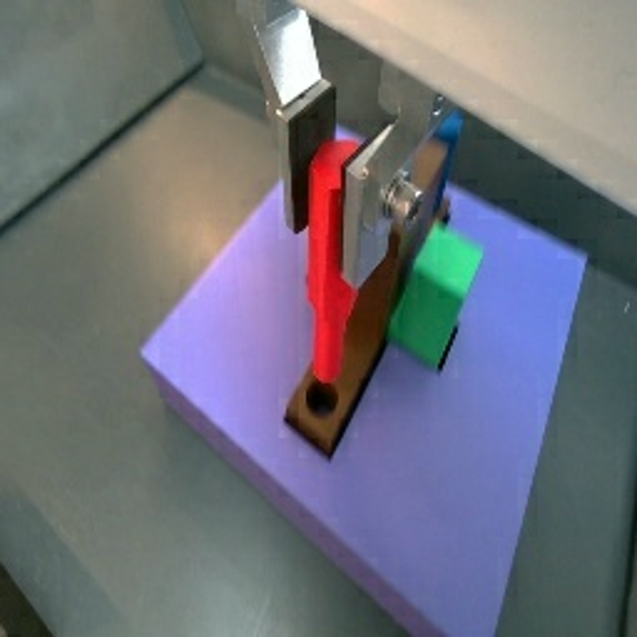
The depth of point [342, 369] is 23.4 centimeters.
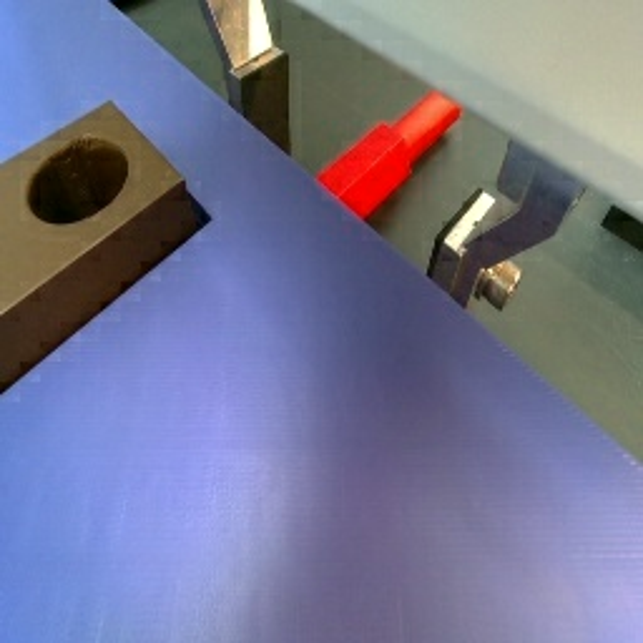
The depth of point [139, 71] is 11.3 centimeters.
